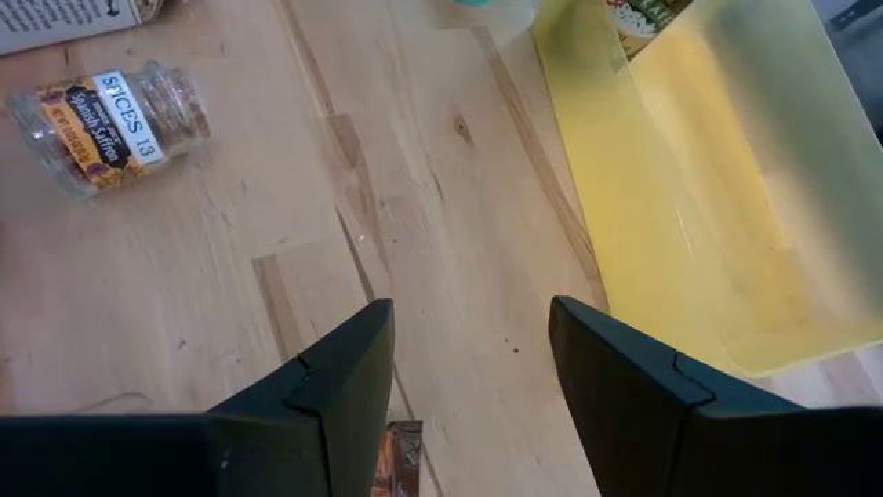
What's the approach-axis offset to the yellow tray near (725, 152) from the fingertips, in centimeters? 23.6 centimeters
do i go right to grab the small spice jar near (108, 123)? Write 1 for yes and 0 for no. 0
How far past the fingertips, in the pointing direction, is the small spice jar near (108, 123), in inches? 2.7 inches
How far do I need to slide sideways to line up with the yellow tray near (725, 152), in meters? 0.200 meters to the right
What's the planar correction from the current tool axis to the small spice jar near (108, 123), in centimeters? 13.0 centimeters to the left; 4.1 centimeters up
